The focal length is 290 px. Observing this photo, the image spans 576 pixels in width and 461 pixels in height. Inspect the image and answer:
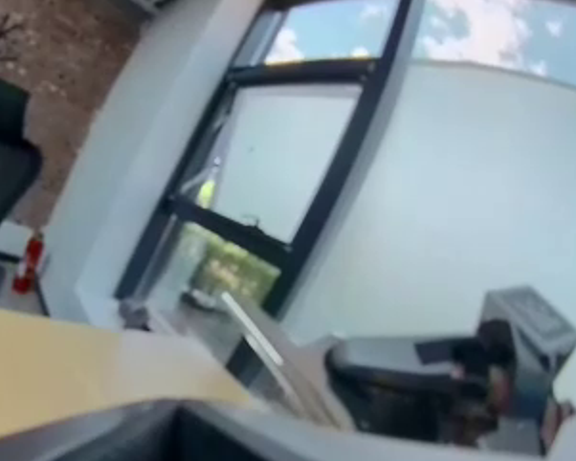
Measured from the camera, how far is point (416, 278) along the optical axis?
955mm

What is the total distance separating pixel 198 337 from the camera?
1.358m

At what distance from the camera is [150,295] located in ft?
5.336

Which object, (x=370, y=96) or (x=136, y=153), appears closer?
(x=370, y=96)

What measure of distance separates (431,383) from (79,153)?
2675mm

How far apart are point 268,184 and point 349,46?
0.838 metres

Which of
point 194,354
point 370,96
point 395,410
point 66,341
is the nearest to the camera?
point 395,410

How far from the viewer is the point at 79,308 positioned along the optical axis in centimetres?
112.9

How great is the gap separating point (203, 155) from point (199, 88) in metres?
0.397

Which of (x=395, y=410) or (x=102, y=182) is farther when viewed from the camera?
(x=102, y=182)

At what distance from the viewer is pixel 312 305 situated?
3.503ft

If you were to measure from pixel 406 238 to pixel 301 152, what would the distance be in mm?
608

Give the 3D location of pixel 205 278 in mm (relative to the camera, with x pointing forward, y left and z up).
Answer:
(1470, 422, -253)

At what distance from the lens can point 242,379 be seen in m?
0.986

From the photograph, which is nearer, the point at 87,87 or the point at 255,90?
the point at 255,90

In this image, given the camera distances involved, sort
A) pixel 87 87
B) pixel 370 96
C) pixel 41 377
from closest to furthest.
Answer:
pixel 41 377
pixel 370 96
pixel 87 87

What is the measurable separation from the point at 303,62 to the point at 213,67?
57.0cm

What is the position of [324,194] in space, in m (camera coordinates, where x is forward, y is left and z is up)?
(1.070, -0.129, 0.128)

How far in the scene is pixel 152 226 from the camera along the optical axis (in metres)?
1.524

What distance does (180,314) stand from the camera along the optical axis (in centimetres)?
146.2

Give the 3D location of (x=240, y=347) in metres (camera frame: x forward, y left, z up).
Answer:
(0.980, 0.152, -0.416)

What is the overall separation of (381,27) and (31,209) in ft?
8.872

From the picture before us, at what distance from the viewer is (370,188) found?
3.706 feet
